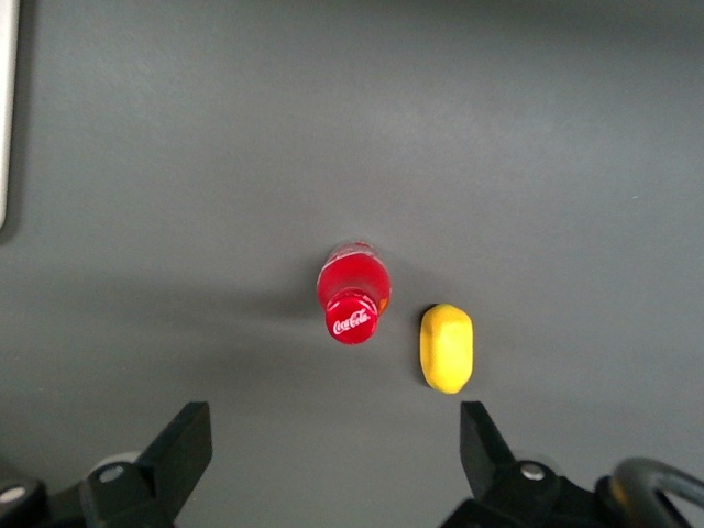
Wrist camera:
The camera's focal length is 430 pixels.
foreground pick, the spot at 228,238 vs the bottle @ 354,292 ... The bottle @ 354,292
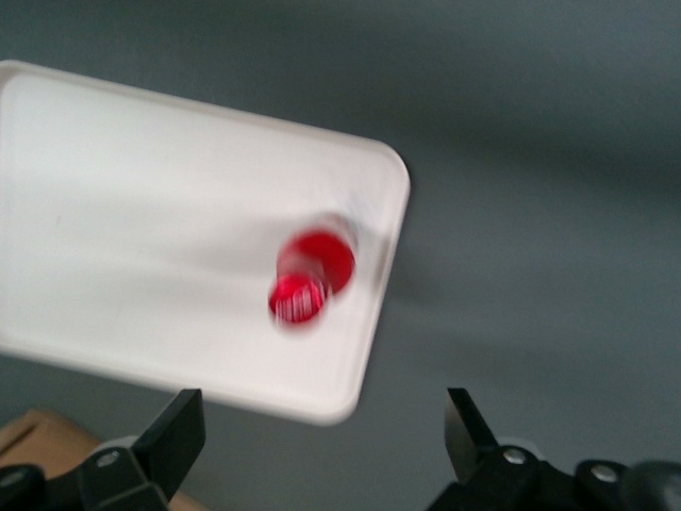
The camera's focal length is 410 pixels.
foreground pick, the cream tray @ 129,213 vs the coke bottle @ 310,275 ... The coke bottle
